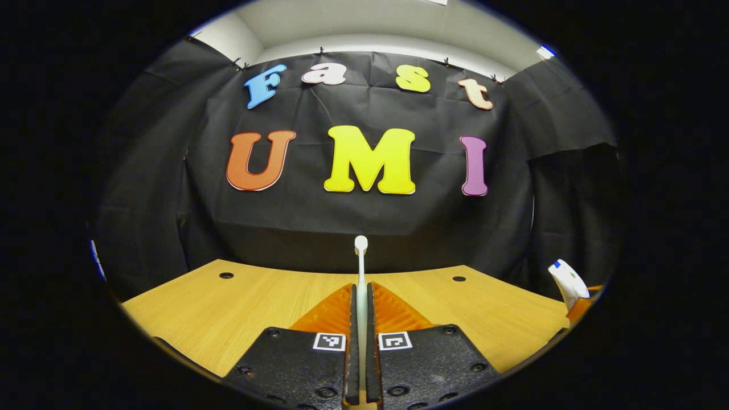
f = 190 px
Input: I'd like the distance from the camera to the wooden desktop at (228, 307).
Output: roughly 273 millimetres
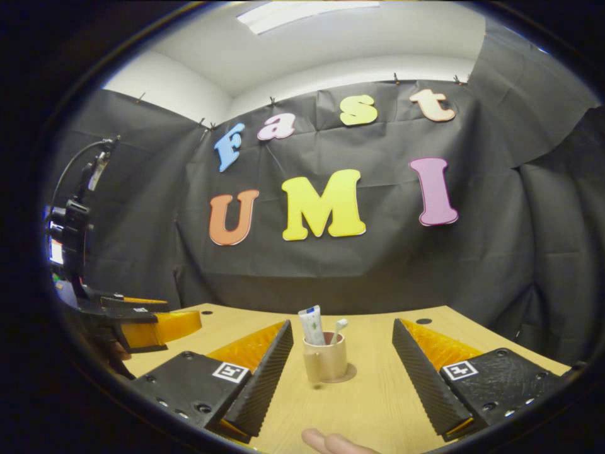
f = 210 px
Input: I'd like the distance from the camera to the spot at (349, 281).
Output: roughly 731 millimetres
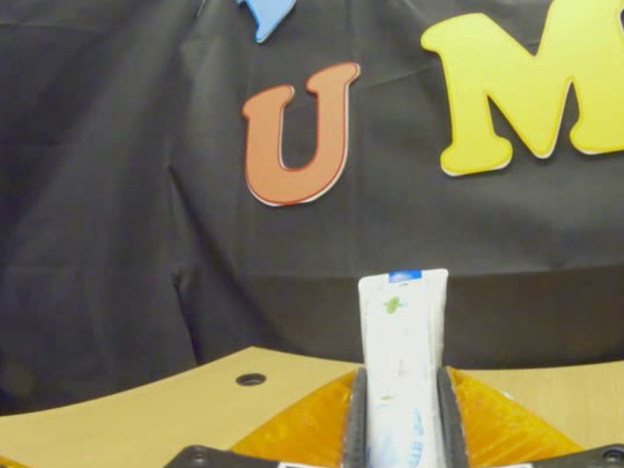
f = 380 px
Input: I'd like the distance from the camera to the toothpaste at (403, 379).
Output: roughly 127 millimetres
